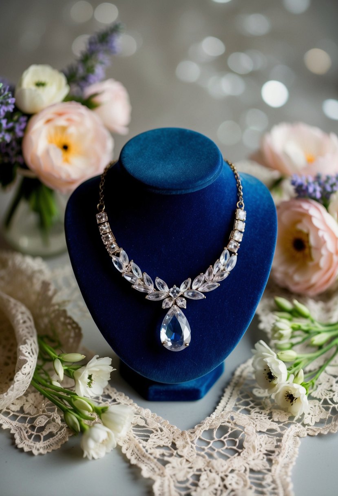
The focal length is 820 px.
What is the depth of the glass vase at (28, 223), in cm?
82.5
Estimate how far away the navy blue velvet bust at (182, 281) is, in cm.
63.4
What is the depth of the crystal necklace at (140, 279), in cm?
63.1
